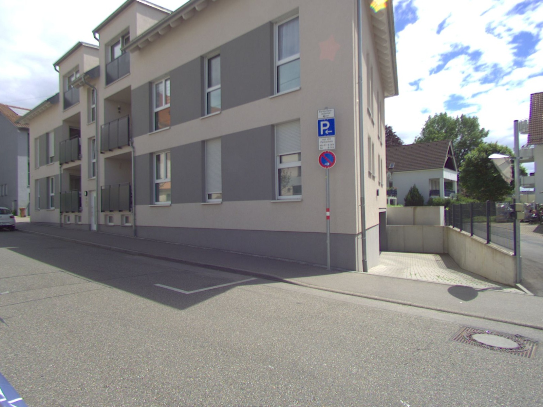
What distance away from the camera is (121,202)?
1500 cm

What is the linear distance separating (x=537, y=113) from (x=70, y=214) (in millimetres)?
41308

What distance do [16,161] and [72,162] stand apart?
68.7 ft

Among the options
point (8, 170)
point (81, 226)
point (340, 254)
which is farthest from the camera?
point (8, 170)

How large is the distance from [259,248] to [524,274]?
613 cm

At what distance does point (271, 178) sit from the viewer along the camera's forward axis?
9617mm

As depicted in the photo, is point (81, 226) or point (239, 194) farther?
point (81, 226)

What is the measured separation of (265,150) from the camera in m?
9.74

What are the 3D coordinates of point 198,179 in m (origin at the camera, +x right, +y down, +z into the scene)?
(-2.55, -0.81, 11.70)

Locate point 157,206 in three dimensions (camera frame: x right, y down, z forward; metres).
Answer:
(-4.56, 0.12, 13.36)

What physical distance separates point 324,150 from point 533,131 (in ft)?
112

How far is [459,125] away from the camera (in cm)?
6450

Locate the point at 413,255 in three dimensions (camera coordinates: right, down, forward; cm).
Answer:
(726, 258, 1766)

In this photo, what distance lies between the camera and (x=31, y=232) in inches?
716

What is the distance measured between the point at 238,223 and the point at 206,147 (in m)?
3.03

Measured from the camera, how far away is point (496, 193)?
1640 inches

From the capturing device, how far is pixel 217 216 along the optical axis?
36.3 ft

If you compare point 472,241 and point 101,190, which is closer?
point 472,241

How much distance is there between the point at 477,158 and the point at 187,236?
41.0 meters

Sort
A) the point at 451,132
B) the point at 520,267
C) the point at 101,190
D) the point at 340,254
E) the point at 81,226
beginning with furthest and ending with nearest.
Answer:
the point at 451,132 > the point at 81,226 > the point at 101,190 > the point at 340,254 > the point at 520,267

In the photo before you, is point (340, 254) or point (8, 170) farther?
point (8, 170)

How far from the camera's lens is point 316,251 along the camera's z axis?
28.5 ft

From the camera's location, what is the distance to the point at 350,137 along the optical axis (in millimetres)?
8075
